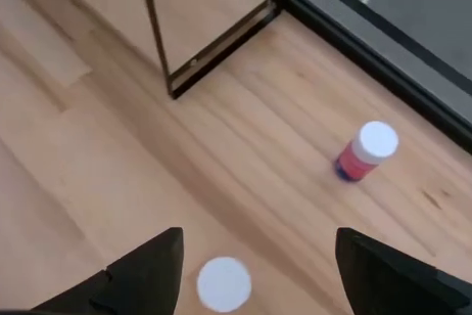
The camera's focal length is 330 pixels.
Suppose wrapping paper unrolled sideways across the frame reached the white cap located at (225, 278) first and the pink bottle located at (372, 146) second. Which edge, right or left, did it start at?
left
If a tool must reach the white cap located at (225, 278) from the side not facing the pink bottle located at (372, 146), is that right or left, from the camera's view?
left
